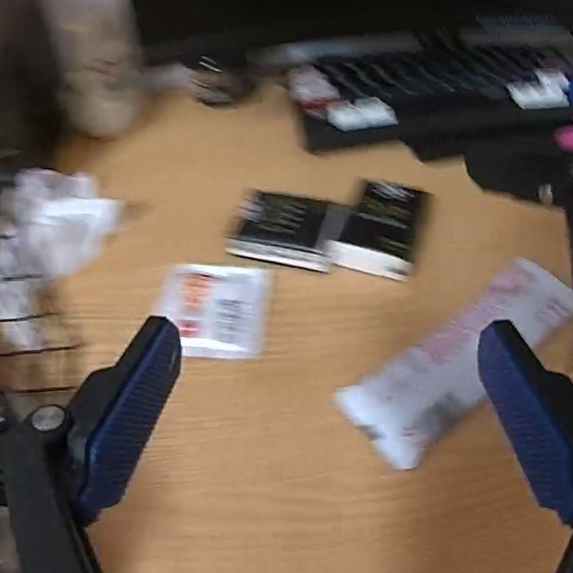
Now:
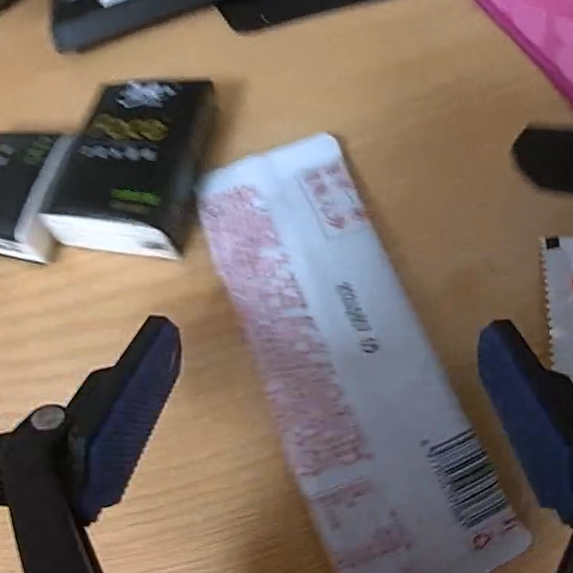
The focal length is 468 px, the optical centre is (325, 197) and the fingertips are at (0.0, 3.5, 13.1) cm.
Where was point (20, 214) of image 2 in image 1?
[316, 242]
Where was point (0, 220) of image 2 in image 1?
[299, 243]
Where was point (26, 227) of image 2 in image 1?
[320, 250]
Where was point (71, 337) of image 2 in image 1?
[334, 313]
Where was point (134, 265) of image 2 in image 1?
[379, 281]
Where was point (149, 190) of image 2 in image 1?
[402, 242]
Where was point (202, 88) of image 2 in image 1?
[420, 195]
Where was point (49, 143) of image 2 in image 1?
[322, 206]
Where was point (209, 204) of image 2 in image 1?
[432, 257]
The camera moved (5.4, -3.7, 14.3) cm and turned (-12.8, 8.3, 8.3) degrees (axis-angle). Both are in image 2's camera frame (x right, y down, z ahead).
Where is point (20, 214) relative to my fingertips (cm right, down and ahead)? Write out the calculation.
In image 1: (316, 242)
Lens distortion: too large to triangulate
Depth by eye: about 13.0 cm
Right of the camera: about -10.0 cm
Down from the camera: about 0.5 cm
From the fingertips = (right, down, depth) - fingertips = (-10.0, 0.5, 13.0) - (0.0, 3.5, 13.1) = (-10.0, -3.0, -0.1) cm
Is that point where the fingertips would close? no
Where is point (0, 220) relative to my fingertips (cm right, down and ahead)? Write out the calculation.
In image 1: (299, 243)
Lens distortion: too large to triangulate
Depth by eye: about 12.8 cm
Right of the camera: about -10.8 cm
Down from the camera: about 0.7 cm
From the fingertips = (right, down, depth) - fingertips = (-10.8, 0.7, 12.8) - (0.0, 3.5, 13.1) = (-10.8, -2.8, -0.3) cm
Is that point where the fingertips would close? no
